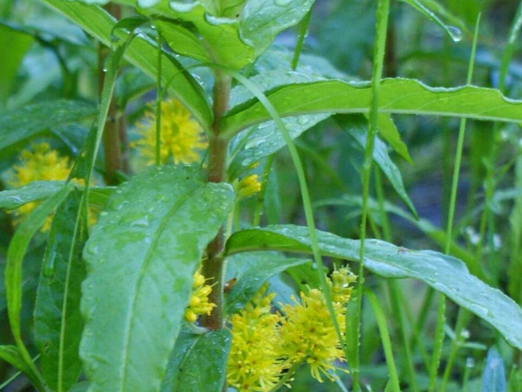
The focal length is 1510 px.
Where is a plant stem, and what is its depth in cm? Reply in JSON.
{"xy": [216, 179], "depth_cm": 30.0}
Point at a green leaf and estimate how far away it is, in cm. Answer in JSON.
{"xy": [454, 291], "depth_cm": 28.3}
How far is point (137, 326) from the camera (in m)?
0.25
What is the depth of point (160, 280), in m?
0.26
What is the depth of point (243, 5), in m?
0.30
